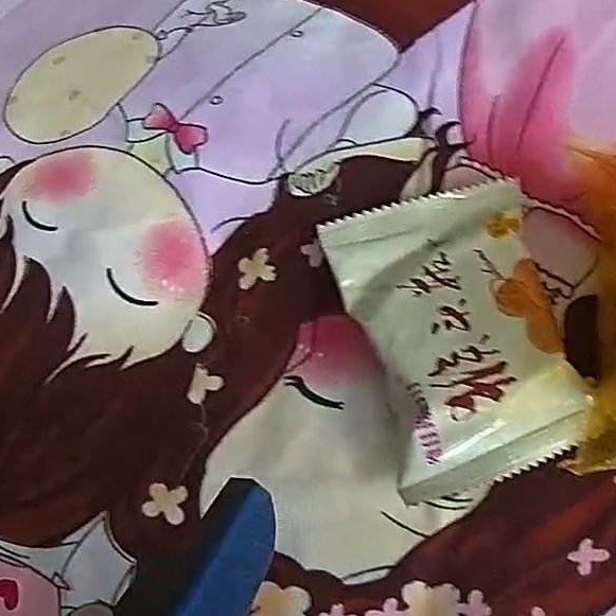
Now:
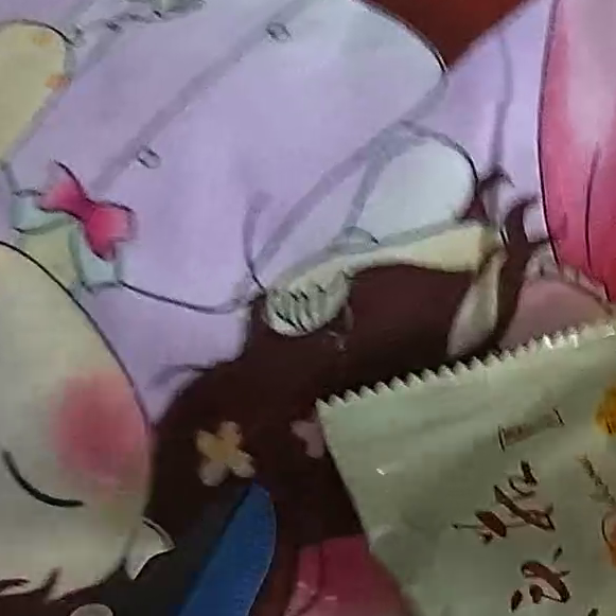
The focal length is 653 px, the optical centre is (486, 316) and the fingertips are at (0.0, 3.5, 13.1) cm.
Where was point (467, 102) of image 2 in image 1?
[413, 70]
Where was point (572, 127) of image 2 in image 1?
[481, 84]
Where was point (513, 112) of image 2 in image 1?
[442, 76]
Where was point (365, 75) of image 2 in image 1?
[350, 57]
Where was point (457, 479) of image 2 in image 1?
[400, 264]
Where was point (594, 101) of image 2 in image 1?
[496, 68]
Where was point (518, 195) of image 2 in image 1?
[445, 121]
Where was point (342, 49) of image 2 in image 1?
[336, 42]
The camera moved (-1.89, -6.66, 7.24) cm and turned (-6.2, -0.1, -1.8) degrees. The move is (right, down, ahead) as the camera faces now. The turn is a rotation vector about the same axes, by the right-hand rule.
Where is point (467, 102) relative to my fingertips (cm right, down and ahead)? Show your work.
Match in image 1: (413, 70)
Lens distortion: too large to triangulate
Depth by eye: about 14.5 cm
Right of the camera: about -0.5 cm
Down from the camera: about -5.0 cm
From the fingertips = (right, down, depth) - fingertips = (-0.5, -5.0, 14.5) - (0.0, 3.5, 13.1) = (-0.5, -8.5, 1.4) cm
Is that point where the fingertips would close? no
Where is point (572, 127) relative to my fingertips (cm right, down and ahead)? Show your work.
Match in image 1: (481, 84)
Lens distortion: too large to triangulate
Depth by eye: about 14.9 cm
Right of the camera: about 2.0 cm
Down from the camera: about -4.5 cm
From the fingertips = (right, down, depth) - fingertips = (2.0, -4.5, 14.9) - (0.0, 3.5, 13.1) = (2.0, -8.0, 1.8) cm
Is that point where the fingertips would close? no
